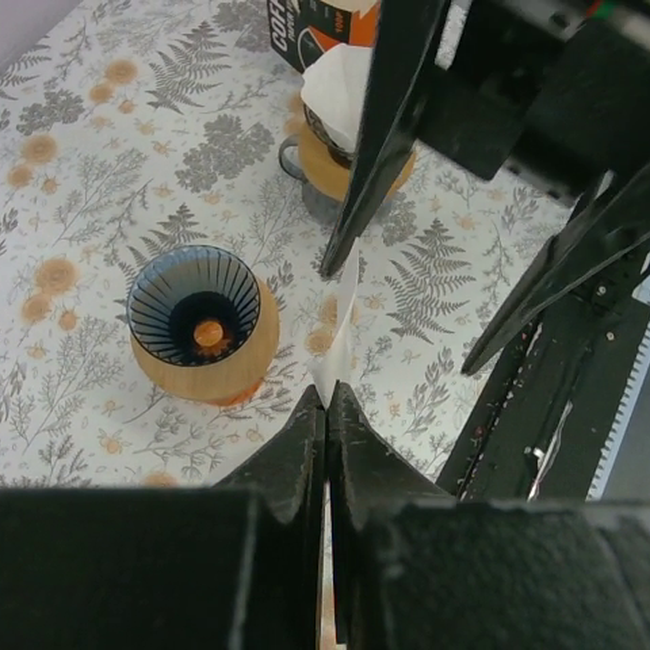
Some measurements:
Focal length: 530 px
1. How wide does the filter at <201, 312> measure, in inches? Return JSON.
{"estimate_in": 4}
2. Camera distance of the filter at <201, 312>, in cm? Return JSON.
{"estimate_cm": 45}
